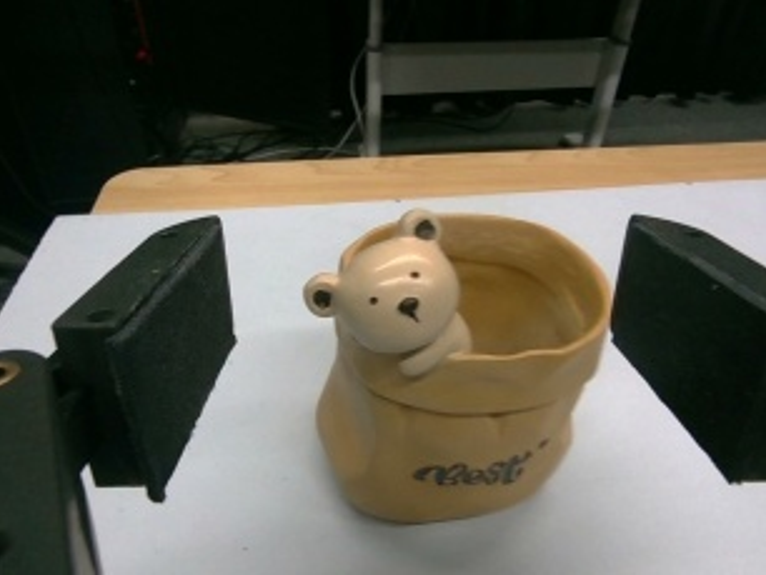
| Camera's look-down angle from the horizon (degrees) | 39 |
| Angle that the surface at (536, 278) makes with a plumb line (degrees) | 5 |
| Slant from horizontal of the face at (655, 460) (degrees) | 0 |
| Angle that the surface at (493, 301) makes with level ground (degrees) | 80 |
